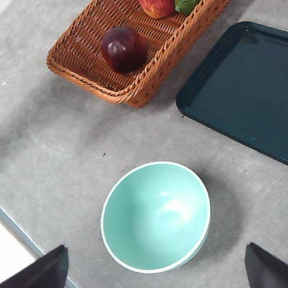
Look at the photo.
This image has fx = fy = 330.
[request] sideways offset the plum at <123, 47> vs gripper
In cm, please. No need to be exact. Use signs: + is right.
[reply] -5
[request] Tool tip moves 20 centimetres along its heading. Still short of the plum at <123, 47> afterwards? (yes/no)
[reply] yes
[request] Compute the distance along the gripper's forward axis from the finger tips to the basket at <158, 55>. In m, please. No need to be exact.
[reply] 0.34
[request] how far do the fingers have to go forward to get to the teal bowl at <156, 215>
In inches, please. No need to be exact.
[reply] 10
